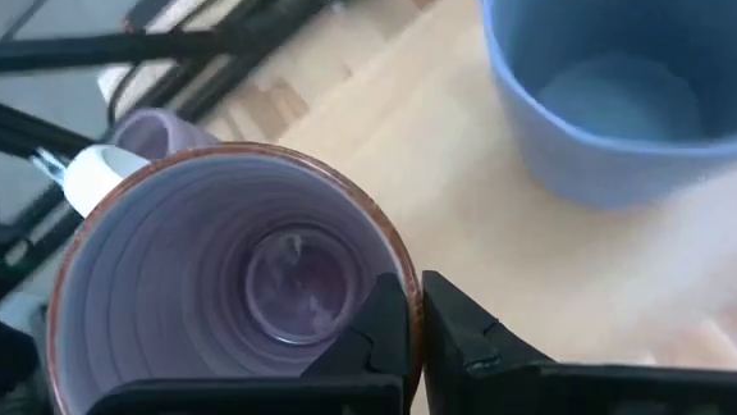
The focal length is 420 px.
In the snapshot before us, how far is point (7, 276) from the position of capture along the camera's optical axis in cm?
50.8

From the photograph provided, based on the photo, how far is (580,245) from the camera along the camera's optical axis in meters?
0.183

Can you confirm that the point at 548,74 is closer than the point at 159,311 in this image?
No

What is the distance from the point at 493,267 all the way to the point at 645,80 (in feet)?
0.348

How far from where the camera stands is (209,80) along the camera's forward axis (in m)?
0.463

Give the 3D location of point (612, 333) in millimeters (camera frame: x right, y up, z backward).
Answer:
(102, -53, -172)

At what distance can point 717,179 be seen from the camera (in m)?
0.171

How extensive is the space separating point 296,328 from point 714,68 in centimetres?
18.3

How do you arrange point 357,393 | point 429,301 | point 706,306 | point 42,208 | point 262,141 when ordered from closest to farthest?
point 357,393
point 429,301
point 706,306
point 262,141
point 42,208

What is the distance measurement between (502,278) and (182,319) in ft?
0.445

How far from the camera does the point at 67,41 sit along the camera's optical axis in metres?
0.339

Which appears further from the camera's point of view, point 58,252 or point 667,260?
point 58,252

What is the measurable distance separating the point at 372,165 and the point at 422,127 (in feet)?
0.109

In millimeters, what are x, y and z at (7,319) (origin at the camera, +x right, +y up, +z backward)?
(-566, -175, -628)

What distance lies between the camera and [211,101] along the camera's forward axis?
466mm

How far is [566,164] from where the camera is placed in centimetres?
12.8

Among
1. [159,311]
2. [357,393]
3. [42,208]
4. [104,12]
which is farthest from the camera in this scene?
[104,12]

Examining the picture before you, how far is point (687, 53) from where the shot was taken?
0.164 meters

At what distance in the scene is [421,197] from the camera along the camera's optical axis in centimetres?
21.2

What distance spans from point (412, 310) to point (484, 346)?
0.024 metres

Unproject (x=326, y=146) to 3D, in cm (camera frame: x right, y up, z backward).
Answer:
(-2.4, 3.4, -23.7)

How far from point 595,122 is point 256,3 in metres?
0.399

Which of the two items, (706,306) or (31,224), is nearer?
(706,306)
